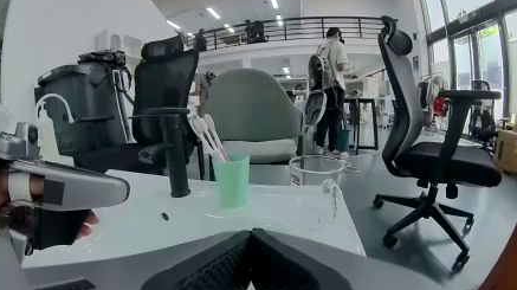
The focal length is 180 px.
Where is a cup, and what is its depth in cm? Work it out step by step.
Position in the image: (230, 182)
Endpoints: (217, 181), (247, 181)
Apparent size = 247 - 217 = 30 px
Physical size ~ 5.6 cm
Depth = focal length * physical size / apparent size = 180 * 5.6 / 30 = 33.6 cm
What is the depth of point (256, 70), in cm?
60.6
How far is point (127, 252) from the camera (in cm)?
22.0
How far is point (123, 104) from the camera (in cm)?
116.2
